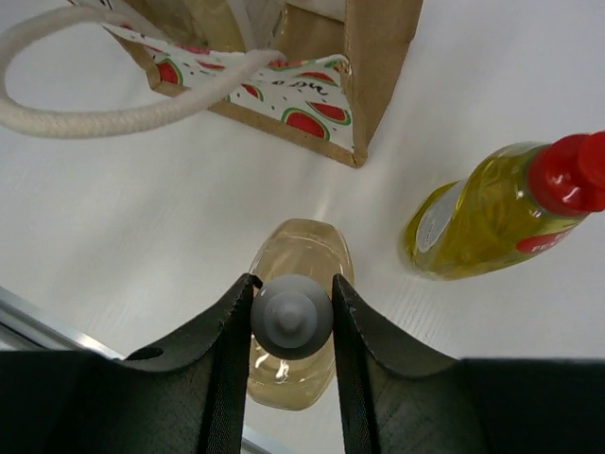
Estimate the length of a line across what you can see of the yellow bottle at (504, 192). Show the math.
Actual span ≈ 5.0 cm
Edge pixels: (487, 158), (535, 255)
Span in the image = √((535 − 487)² + (255 − 158)²) = 108 px
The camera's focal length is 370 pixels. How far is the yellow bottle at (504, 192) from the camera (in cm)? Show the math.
Depth = focal length × actual span ÷ span in the image = 370 × 5.0 ÷ 108 = 17.1 cm
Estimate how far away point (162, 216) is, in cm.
34.4
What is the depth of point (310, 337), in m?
0.119
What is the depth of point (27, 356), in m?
0.035
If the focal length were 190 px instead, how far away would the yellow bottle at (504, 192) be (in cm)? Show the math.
Depth = focal length × actual span ÷ span in the image = 190 × 5.0 ÷ 108 = 8.8 cm
